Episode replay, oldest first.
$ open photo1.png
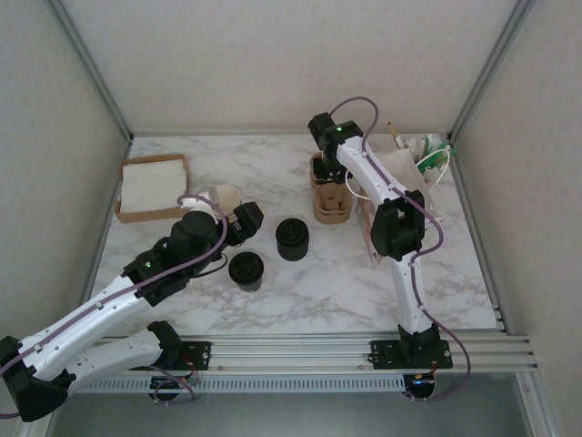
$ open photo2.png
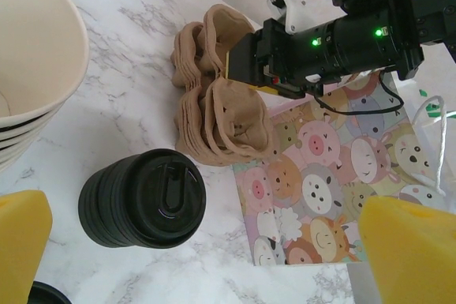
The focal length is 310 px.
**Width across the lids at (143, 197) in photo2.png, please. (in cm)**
7.9

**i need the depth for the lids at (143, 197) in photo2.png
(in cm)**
25.8

